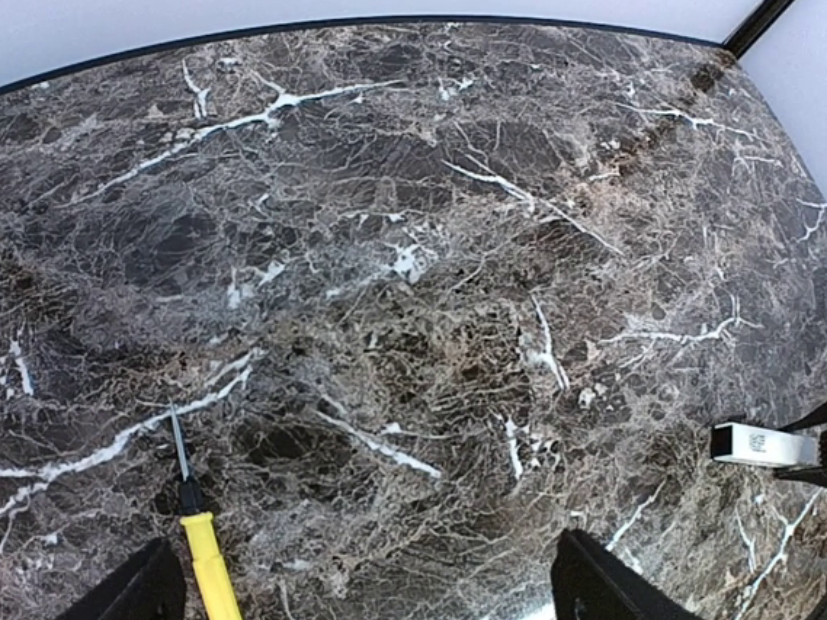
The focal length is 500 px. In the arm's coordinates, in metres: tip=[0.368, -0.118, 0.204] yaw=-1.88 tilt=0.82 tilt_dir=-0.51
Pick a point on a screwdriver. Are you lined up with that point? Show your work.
Screwdriver: at (214, 582)
Going straight down, the gripper lands at: (302, 520)
Gap right in the picture ≈ -0.049 m
Gap up in the picture ≈ -0.037 m
Picture right, in the arm's axes = (cos(yaw), sin(yaw)) = (cos(-1.88), sin(-1.88)) = (-0.304, -0.953)
Picture up, in the arm's axes = (-sin(yaw), cos(yaw)) = (0.953, -0.304)
Move = gap right × picture right + gap up × picture up = -0.049 × (-0.304, -0.953) + (-0.037) × (0.953, -0.304) = (-0.020, 0.058) m
Target = tip + move = (0.368, -0.118) + (-0.020, 0.058) = (0.348, -0.060) m
Distance to move = √((-0.020)² + 0.058²) = 0.061 m
Lined up (within 0.02 m)? 0.061 ≥ 0.02, so no
